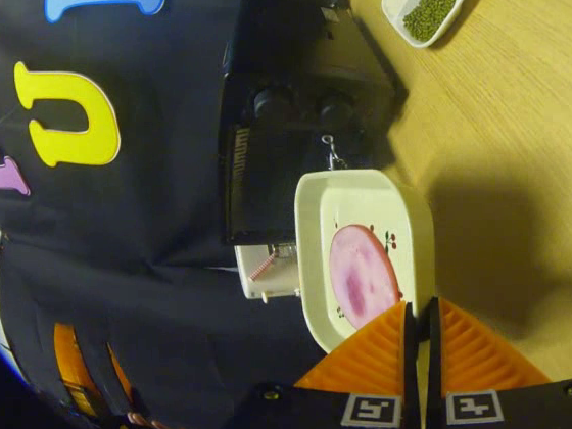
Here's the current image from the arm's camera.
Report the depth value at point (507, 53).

16.5 cm

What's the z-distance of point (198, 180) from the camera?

84.1 cm

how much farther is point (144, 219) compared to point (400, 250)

77.7 cm

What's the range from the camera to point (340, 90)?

29.1 cm

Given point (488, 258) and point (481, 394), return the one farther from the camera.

point (488, 258)

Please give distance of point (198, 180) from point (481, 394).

84.1 cm

